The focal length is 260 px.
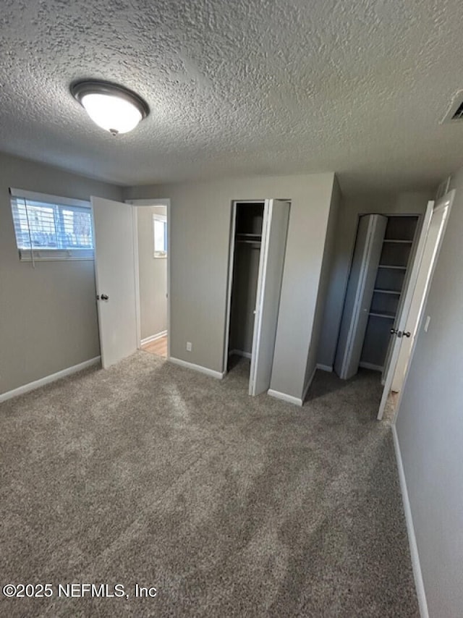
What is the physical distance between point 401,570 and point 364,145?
7.96ft

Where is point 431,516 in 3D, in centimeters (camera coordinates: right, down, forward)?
(102, 106, 130)

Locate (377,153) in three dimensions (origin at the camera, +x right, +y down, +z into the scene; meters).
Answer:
(0.98, -1.04, 1.71)

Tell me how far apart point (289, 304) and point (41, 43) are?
2330 mm

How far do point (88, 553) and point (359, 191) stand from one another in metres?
3.76

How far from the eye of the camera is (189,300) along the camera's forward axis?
10.7 feet

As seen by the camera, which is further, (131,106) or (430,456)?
(430,456)

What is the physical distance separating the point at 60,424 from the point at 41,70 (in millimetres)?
2436

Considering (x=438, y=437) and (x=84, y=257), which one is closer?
(x=438, y=437)

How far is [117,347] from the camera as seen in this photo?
11.2 feet

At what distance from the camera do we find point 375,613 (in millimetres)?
1188

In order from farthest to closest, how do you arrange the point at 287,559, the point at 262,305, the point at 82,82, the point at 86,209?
the point at 86,209
the point at 262,305
the point at 287,559
the point at 82,82

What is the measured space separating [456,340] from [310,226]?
1.44 m

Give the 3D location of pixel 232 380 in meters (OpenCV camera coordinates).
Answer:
(0.01, 0.89, 3.19)

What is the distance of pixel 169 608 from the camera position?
1167mm

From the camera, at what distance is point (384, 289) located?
352cm

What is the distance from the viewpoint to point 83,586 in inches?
48.4

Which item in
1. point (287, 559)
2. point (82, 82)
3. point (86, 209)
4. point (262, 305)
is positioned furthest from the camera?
point (86, 209)

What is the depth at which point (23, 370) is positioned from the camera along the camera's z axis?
2.66 meters

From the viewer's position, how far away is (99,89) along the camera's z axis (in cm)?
114

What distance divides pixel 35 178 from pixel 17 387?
2104 millimetres

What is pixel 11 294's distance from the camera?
2.48 metres
